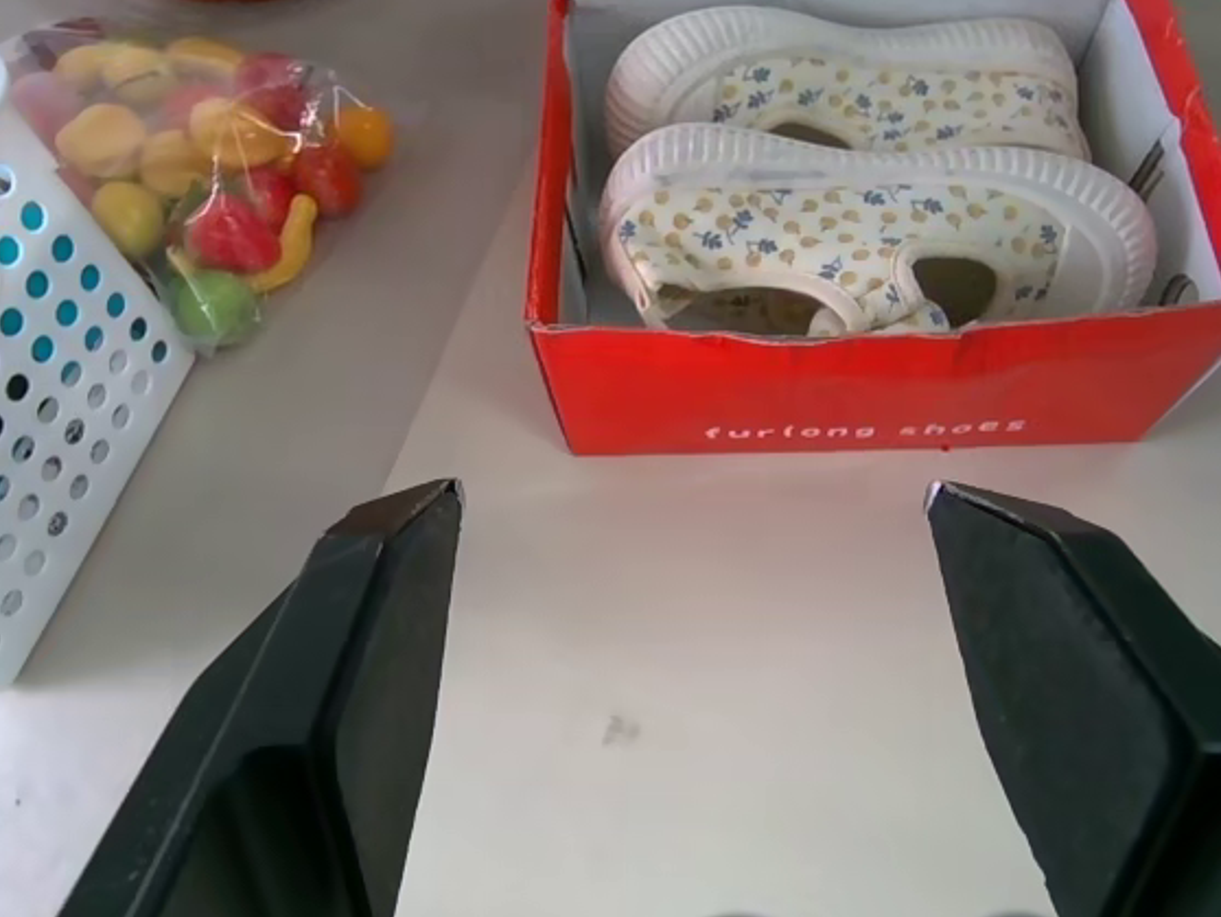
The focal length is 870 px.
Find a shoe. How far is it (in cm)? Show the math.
Pixel: (955, 84)
Edge pixels: (611, 80), (1077, 84)
Size in pixels = √((1077 - 611)² + (84 - 80)²) = 466 px
Real size ≈ 14.5 cm
Depth = focal length × real size / size in pixels = 870 × 14.5 / 466 = 27.1 cm
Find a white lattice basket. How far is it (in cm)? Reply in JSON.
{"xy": [53, 388], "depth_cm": 24.0}
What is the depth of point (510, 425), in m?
0.27
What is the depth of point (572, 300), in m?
0.25
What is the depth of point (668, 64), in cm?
26.5
